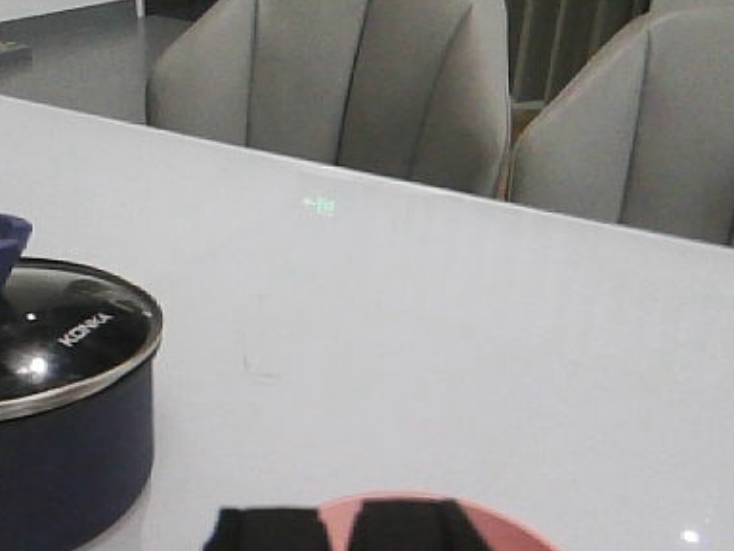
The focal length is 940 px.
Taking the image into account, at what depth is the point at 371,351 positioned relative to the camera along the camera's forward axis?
2.072 ft

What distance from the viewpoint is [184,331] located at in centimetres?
63.4

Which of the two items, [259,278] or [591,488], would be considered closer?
[591,488]

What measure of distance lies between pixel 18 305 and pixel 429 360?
0.938 ft

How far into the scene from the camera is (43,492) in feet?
1.305

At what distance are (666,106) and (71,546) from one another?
2.941ft

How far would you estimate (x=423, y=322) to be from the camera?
0.675m

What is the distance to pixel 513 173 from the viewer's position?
1.099m

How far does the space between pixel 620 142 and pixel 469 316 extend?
0.513 meters

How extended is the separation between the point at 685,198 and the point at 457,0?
365 mm

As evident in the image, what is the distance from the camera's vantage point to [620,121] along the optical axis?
1.113 m

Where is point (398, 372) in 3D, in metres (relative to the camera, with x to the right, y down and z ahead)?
(0.020, 0.063, 0.608)

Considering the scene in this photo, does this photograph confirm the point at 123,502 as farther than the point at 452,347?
No

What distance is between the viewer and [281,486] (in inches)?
19.27

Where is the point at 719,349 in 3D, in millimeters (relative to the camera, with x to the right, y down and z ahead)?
(246, 52, 675)

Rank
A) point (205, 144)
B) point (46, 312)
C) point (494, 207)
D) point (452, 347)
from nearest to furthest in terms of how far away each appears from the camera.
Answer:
1. point (46, 312)
2. point (452, 347)
3. point (494, 207)
4. point (205, 144)

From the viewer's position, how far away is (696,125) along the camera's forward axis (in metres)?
1.110

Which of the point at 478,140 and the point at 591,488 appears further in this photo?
the point at 478,140

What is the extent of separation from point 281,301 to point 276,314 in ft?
0.081

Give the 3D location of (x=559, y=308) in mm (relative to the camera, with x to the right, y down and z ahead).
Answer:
(143, 25, 712)

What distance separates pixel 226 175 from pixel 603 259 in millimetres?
366

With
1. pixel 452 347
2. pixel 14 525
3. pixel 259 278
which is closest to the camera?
pixel 14 525

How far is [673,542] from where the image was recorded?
481 mm
